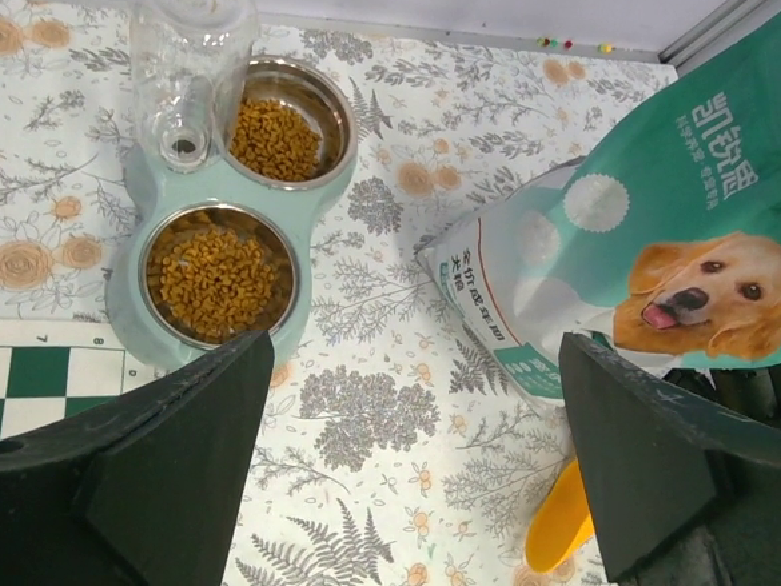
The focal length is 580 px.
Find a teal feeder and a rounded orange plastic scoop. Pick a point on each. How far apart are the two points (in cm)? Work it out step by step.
Teal feeder: pixel (212, 195), depth ≈ 45.8 cm
Rounded orange plastic scoop: pixel (562, 531), depth ≈ 50.0 cm
Gap in the image plane ≈ 41.0 cm
Depth gap = 50.0 − 45.8 = 4.2 cm
Straight-line distance = √(gap in the image plane² + depth gap²) = √(41.0² + 4.2²) = 41.2 cm
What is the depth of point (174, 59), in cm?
33.2
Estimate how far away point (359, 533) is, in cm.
47.6
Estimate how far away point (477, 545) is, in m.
0.516
